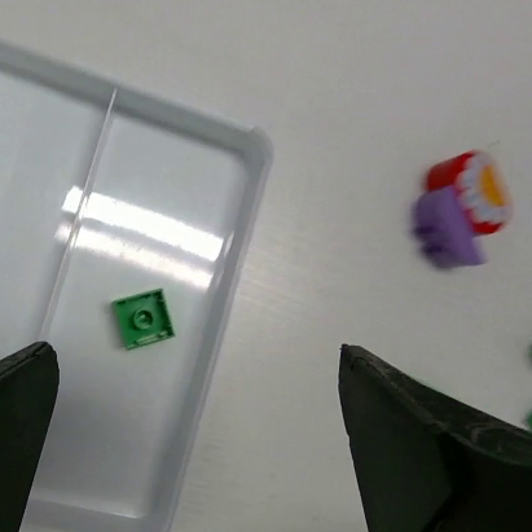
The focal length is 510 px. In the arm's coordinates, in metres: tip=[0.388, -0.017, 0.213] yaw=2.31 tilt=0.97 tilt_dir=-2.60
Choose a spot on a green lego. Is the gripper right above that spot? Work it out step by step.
Green lego: pixel (144, 322)
Going straight down, the gripper lands at: (128, 341)
Gap right in the picture: about 0.009 m
Gap up in the picture: about 0.012 m
Picture right, in the arm's axes = (cos(yaw), sin(yaw)) = (cos(2.31), sin(2.31)) = (-0.674, 0.739)
Picture up, in the arm's axes = (-sin(yaw), cos(yaw)) = (-0.739, -0.674)
Move = gap right * picture right + gap up * picture up = 0.009 * (-0.674, 0.739) + 0.012 * (-0.739, -0.674) = (-0.015, -0.001) m
New position = tip + move = (0.388, -0.017) + (-0.015, -0.001) = (0.373, -0.018) m
Distance to move = sqrt((-0.015)^2 + (-0.001)^2) = 0.015 m
Lined up (within 0.02 m)? 0.015 < 0.02, so yes
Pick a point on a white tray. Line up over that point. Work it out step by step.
White tray: pixel (0, 190)
Going straight down, the gripper lands at: (128, 341)
Gap right in the picture: about -0.081 m
Gap up in the picture: about 0.094 m
Picture right, in the arm's axes = (cos(yaw), sin(yaw)) = (cos(2.31), sin(2.31)) = (-0.674, 0.739)
Picture up, in the arm's axes = (-sin(yaw), cos(yaw)) = (-0.739, -0.674)
Move = gap right * picture right + gap up * picture up = -0.081 * (-0.674, 0.739) + 0.094 * (-0.739, -0.674) = (-0.015, -0.123) m
New position = tip + move = (0.388, -0.017) + (-0.015, -0.123) = (0.373, -0.140) m
Distance to move = sqrt((-0.015)^2 + (-0.123)^2) = 0.124 m
Already lined up (within 0.02 m)? 0.124 >= 0.02, so no
